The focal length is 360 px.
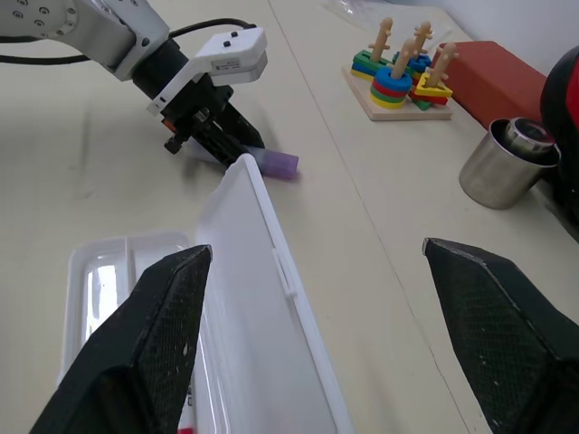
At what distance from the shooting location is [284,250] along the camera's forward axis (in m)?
0.17

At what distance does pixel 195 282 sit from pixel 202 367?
0.17 meters

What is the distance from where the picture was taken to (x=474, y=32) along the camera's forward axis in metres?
0.73

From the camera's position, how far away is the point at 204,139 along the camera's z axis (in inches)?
12.75

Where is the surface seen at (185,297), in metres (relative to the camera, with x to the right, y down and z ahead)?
(-0.023, 0.018, 0.080)

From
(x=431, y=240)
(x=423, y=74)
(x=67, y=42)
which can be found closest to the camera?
(x=431, y=240)

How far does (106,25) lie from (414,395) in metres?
0.36

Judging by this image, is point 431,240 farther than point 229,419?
No

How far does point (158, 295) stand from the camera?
6.9 centimetres

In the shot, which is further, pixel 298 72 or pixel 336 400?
pixel 298 72

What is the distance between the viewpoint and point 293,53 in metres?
0.56

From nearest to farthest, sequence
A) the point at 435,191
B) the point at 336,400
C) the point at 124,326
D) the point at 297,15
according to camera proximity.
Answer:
the point at 124,326, the point at 336,400, the point at 435,191, the point at 297,15

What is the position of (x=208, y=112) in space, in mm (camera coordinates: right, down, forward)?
(-67, -92, 309)

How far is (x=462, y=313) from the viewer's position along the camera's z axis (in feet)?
0.27

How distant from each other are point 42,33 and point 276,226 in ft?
0.79

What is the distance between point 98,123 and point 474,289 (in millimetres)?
395

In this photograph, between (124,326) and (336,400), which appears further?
(336,400)

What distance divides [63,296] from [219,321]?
0.369ft

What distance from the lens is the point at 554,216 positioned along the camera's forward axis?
0.42 m

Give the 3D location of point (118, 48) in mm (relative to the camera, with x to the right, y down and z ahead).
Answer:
(-136, -137, 284)

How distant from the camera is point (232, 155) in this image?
1.092 ft

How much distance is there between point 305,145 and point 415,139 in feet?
0.51

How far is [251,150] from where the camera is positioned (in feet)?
1.16
